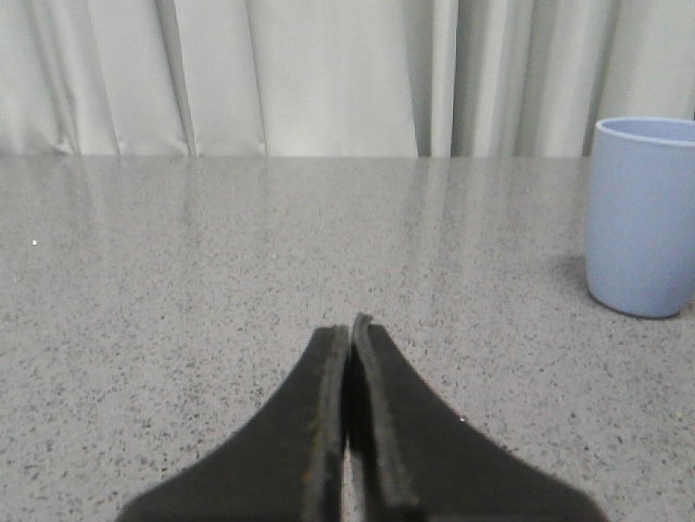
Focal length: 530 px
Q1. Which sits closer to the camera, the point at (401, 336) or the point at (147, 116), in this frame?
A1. The point at (401, 336).

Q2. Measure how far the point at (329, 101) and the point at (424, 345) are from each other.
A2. 44.2 centimetres.

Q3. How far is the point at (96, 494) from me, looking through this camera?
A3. 19.5 centimetres.

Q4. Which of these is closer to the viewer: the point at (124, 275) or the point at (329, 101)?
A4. The point at (124, 275).

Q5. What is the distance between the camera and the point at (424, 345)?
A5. 28.7 centimetres.

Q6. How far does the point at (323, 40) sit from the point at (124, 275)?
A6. 39.7 centimetres.

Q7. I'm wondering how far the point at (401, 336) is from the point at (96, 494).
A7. 16.1 centimetres.

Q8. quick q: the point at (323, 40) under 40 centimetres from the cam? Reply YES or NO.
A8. NO.

